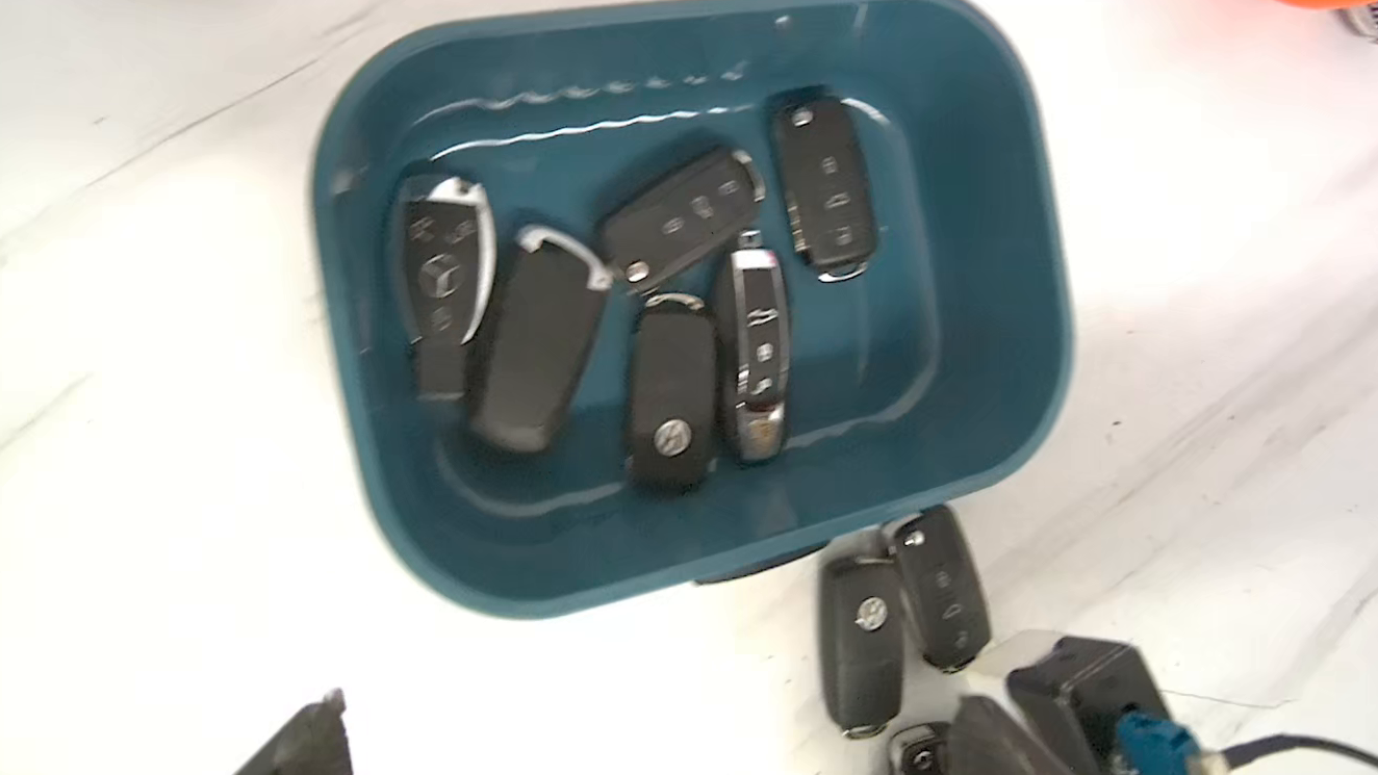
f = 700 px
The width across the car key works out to 0.03m.
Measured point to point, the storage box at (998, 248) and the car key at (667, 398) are 0.14m apart.
